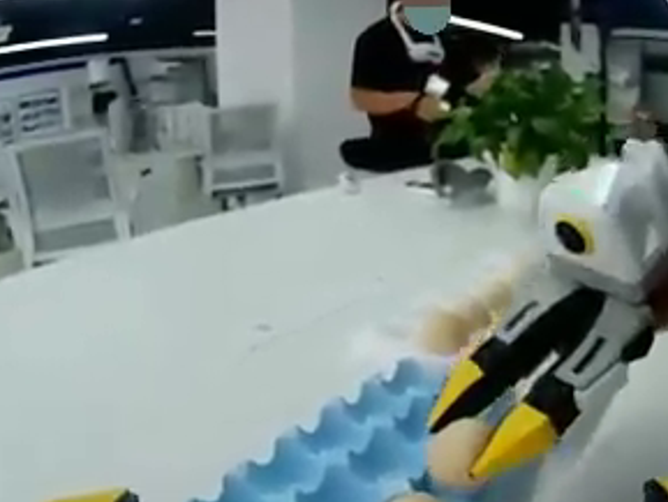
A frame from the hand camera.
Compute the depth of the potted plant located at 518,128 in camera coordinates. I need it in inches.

Looks like 34.6 inches.

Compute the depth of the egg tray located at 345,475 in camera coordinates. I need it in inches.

Looks like 11.1 inches.

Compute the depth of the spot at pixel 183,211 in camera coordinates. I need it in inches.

Looks like 107.5 inches.

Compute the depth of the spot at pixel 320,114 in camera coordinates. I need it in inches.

Looks like 141.7 inches.

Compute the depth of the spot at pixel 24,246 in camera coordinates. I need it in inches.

Looks like 70.6 inches.

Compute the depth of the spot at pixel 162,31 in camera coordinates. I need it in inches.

Looks like 240.6 inches.

